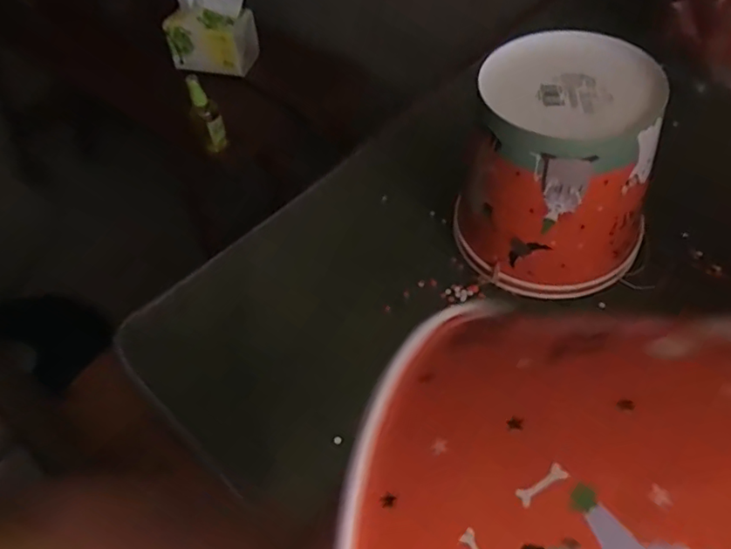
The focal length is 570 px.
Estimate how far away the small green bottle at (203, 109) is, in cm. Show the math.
Endpoints: (187, 74), (222, 152)
Physical span ≈ 13.4 cm
Span in pixels = √((222 - 187)² + (152 - 74)²) = 85 px
Depth = focal length × physical span / span in pixels = 570 × 13.4 / 85 = 89.9 cm
